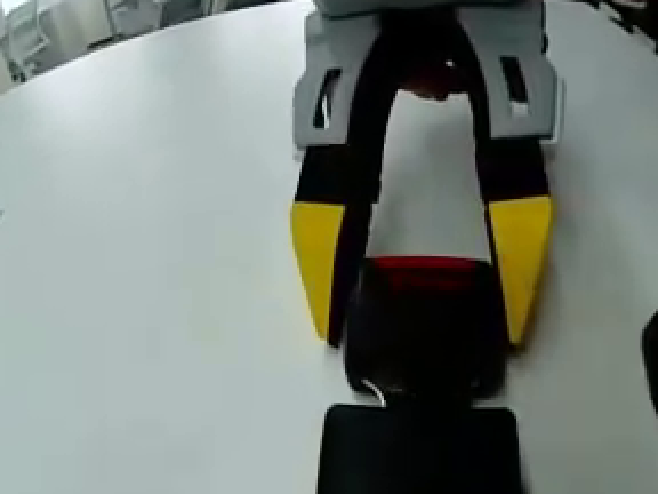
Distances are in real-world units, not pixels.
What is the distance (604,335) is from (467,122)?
16.6 cm

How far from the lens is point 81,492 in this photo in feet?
0.460

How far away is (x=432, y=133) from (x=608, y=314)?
0.150 m

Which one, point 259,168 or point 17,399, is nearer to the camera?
point 17,399

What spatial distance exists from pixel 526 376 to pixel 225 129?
0.815 feet

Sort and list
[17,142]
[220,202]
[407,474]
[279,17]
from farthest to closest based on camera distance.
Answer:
[279,17] → [17,142] → [220,202] → [407,474]

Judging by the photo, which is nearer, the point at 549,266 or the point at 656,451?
the point at 656,451

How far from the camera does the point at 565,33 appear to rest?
425 mm

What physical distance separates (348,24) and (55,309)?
7.26 inches

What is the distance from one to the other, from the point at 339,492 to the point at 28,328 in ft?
0.624

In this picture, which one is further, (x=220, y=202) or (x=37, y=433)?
(x=220, y=202)

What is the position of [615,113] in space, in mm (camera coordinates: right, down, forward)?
(190, -104, 284)

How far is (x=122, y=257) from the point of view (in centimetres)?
23.2

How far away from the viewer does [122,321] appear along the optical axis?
0.648 feet

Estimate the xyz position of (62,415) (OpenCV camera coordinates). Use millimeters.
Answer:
(-111, 60, 166)

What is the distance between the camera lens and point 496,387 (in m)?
0.146

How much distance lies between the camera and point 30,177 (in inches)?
13.45

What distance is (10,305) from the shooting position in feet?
0.741

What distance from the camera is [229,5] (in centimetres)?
203.1

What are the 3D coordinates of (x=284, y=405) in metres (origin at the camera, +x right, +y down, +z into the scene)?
(-0.016, 0.052, 0.154)

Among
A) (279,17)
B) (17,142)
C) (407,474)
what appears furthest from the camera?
(279,17)

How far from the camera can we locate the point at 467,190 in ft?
0.746
